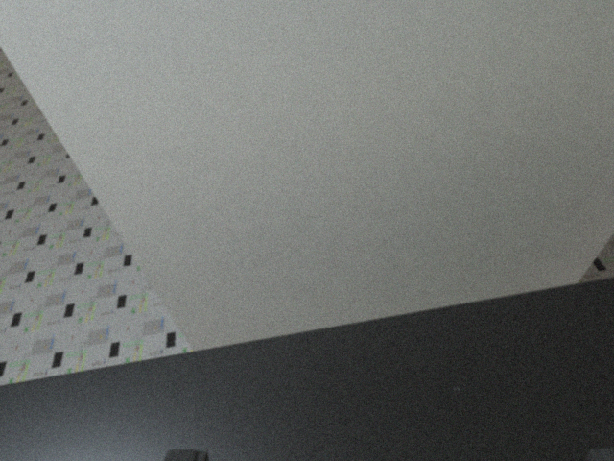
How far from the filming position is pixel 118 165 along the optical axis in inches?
21.08

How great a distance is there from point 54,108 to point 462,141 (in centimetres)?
50.6

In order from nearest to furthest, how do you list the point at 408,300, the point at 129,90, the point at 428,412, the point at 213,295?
the point at 428,412, the point at 129,90, the point at 213,295, the point at 408,300

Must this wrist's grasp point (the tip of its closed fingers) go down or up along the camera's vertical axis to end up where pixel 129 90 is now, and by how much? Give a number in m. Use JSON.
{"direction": "up", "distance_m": 0.214}

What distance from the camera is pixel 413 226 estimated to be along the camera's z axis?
71.8cm

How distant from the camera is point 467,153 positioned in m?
0.612

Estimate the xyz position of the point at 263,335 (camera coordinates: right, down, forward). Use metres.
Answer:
(-0.094, 0.225, 0.921)

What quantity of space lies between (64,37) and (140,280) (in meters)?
1.157

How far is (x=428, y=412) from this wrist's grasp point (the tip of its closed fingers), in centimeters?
13.4

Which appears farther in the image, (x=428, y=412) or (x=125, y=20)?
(x=125, y=20)

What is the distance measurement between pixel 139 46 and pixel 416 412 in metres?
0.414

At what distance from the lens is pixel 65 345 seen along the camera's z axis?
132.6 centimetres

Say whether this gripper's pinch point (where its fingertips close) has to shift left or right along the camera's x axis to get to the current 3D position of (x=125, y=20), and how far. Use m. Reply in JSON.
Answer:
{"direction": "left", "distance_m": 0.198}

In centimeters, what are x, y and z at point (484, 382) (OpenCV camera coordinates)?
(10.3, 8.8, 24.8)

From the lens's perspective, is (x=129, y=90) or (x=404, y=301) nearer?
(x=129, y=90)

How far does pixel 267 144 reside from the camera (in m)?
0.546

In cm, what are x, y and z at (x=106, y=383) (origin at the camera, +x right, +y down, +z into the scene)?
(-12.4, 9.4, 26.4)

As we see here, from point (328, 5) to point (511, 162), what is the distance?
0.374 metres

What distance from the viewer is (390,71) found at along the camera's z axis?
0.496m

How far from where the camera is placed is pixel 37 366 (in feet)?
4.222

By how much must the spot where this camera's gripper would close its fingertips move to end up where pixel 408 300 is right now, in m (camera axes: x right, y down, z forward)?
(0.188, 0.083, 0.784)

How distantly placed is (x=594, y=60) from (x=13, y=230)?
6.173 ft

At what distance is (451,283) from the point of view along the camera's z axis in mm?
879

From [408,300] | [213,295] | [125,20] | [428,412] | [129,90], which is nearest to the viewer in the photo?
[428,412]

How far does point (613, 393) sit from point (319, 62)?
0.395m

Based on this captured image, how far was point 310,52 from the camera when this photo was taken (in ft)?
1.522
